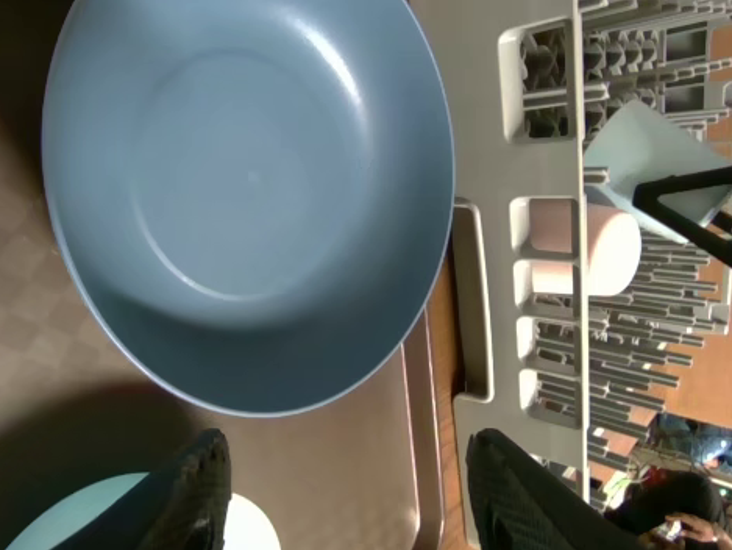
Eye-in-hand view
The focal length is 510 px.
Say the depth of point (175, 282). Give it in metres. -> roughly 0.22 m
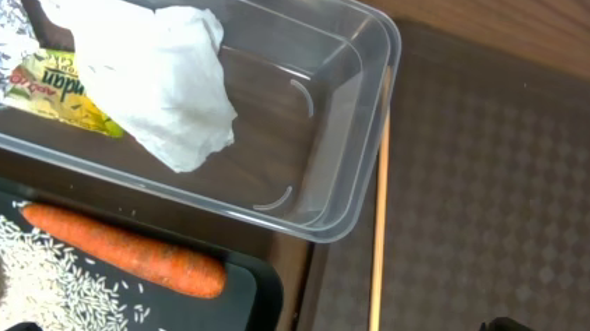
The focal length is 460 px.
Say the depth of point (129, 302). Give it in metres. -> roughly 0.29 m
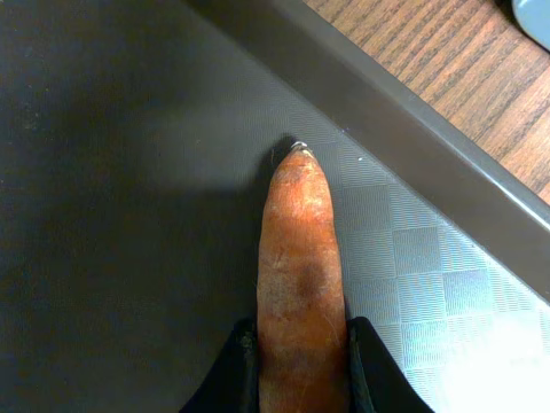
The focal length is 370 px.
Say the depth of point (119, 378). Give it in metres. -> roughly 0.11 m
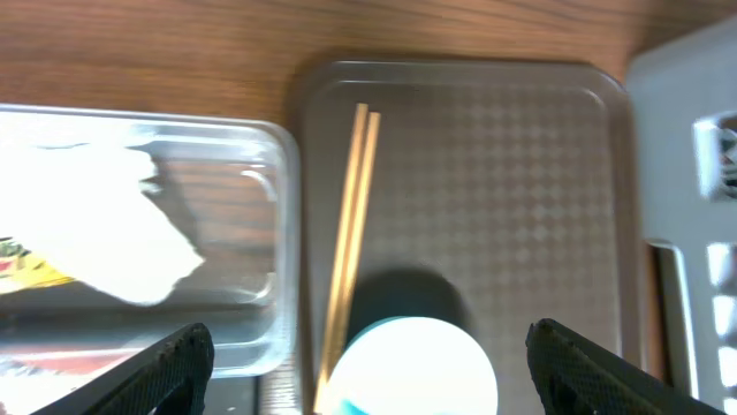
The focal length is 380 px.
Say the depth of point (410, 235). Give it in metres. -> roughly 0.30 m
